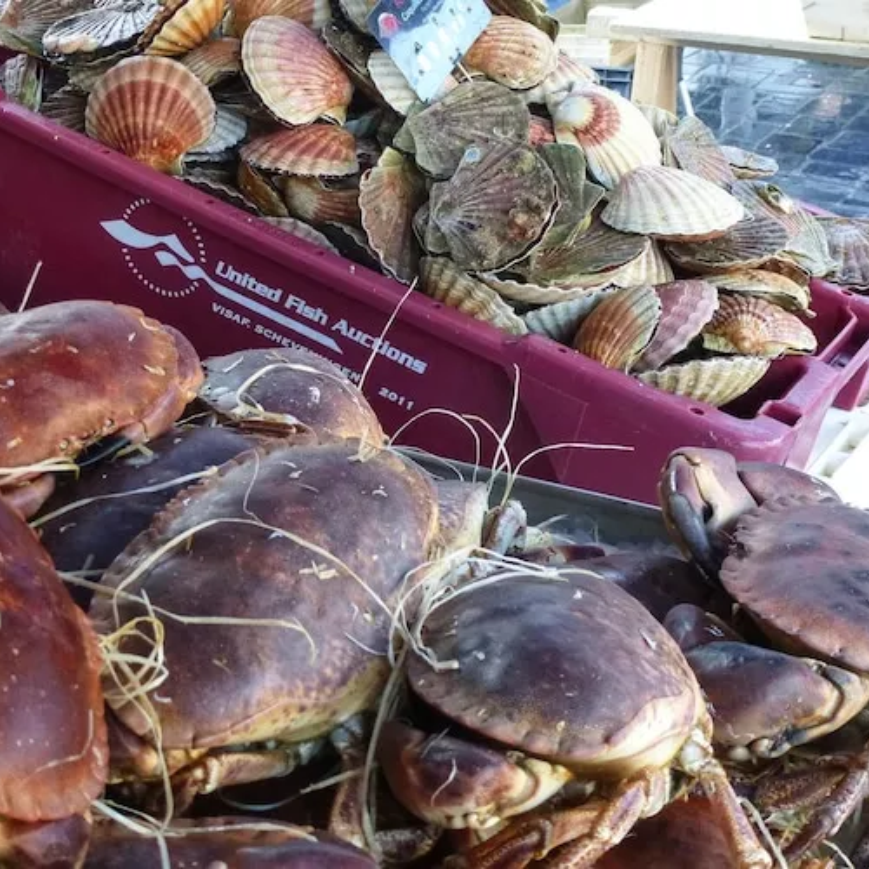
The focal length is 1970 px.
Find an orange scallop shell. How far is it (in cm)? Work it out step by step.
Pixel: (150, 112)
Edge pixels: (87, 99), (212, 126)
Size in pixels = √((212 − 87)² + (126 − 99)²) = 128 px
Actual size ≈ 10.1 cm
Depth = focal length × actual size / size in pixels = 1970 × 10.1 / 128 = 155.4 cm
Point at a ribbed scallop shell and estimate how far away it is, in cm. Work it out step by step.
Pixel: (671, 205)
Edge pixels: (609, 199), (742, 212)
Size in pixels = √((742 − 609)² + (212 − 199)²) = 134 px
Actual size ≈ 10.8 cm
Depth = focal length × actual size / size in pixels = 1970 × 10.8 / 134 = 158.8 cm
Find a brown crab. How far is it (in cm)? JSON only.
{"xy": [33, 391], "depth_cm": 108.1}
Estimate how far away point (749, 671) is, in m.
1.08
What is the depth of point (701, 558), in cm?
118.4
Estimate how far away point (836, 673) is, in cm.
107.9
